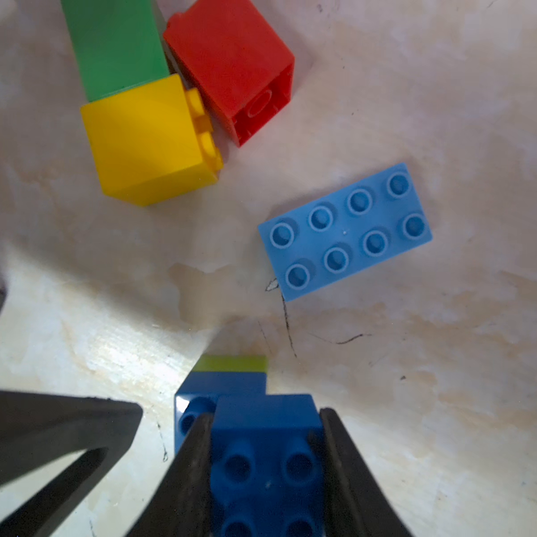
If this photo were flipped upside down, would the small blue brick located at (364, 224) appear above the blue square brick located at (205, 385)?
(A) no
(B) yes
A
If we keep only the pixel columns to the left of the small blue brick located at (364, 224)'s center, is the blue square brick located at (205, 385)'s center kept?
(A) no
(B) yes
B
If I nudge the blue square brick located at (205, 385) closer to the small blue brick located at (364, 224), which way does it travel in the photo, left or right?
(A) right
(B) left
A
